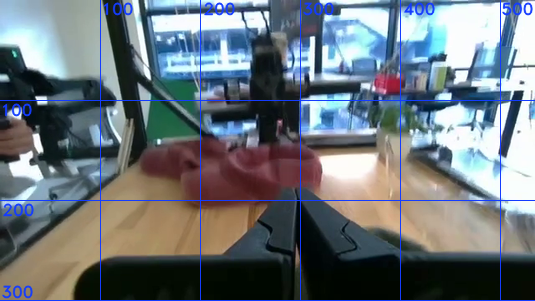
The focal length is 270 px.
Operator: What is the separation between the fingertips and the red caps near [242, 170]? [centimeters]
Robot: 39.6 centimeters.
